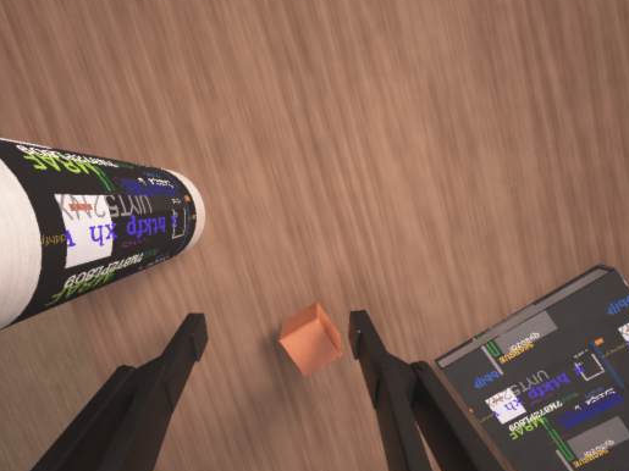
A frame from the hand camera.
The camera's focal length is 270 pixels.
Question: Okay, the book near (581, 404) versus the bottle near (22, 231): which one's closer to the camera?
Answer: The bottle

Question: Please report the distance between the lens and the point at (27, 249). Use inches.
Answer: 2.7 inches

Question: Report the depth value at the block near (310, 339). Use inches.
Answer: 6.9 inches

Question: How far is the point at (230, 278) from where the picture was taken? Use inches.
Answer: 7.9 inches

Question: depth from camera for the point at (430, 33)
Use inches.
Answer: 7.0 inches

